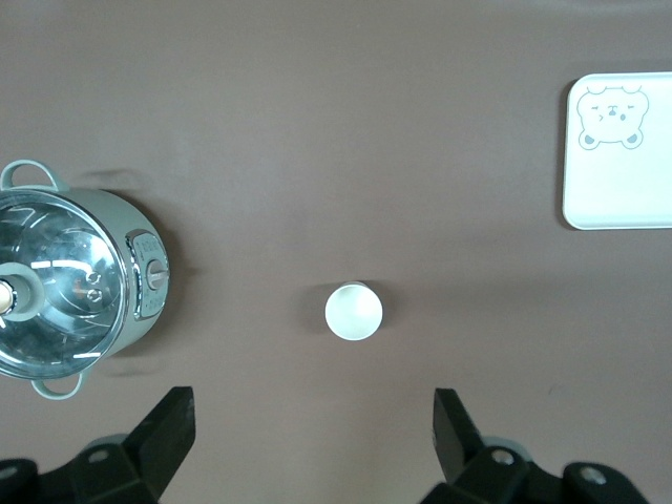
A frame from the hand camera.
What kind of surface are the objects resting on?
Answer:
A plain greyish-beige surface
What is the direct line distance between the spot at column 519, row 316 and the cream tray @ column 618, row 179? Tell me briefly.
Answer:
Roughly 25.0 cm.
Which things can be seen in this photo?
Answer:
Electric pot, round white object, white tray, black grippers
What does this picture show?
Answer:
Seen from above, a pale electric pot with a clear lid, a small round white object and a white tray with a bear drawing lie spread out, with black gripper parts at the bottom edge.
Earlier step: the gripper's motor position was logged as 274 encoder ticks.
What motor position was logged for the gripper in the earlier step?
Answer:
The gripper's motor position was logged as 274 encoder ticks.
